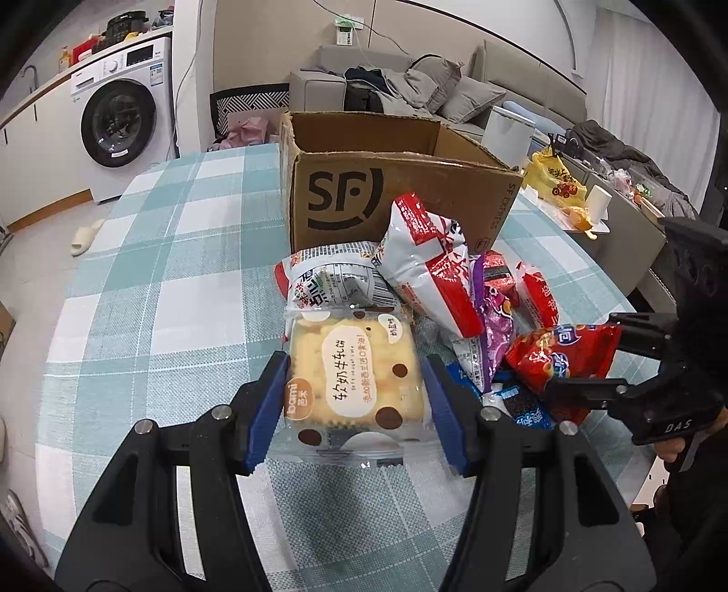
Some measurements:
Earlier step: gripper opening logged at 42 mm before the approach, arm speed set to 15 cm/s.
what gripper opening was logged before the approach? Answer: The gripper opening was logged at 42 mm.
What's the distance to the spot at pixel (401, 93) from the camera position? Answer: About 1.262 m
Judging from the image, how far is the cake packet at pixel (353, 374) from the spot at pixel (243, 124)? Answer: About 1.977 m
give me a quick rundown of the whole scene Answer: A gripper is at a table with a checked cloth, with a clear-wrapped snack packet between its jaws. More snack bags are piled behind it in front of an open carton, and a second gripper on the right is at a red packet. A sofa and a washing machine are in the room behind.
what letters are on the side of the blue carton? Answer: SF, but the carton is brown
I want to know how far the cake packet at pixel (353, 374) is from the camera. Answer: About 0.109 m
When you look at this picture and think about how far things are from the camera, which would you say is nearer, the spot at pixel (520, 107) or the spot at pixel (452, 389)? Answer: The spot at pixel (452, 389)
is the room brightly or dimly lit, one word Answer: Brightly
